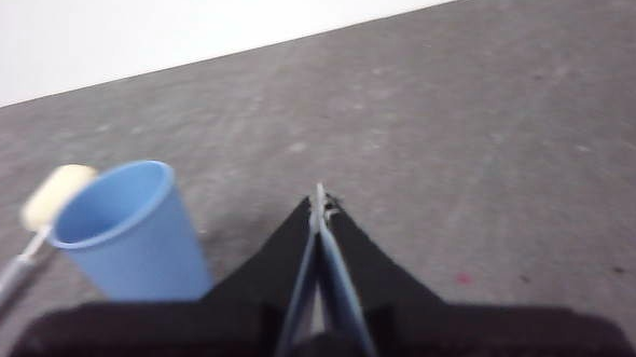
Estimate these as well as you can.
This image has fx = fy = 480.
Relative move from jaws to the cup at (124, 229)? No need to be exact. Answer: left: 12 centimeters; down: 10 centimeters; forward: 13 centimeters
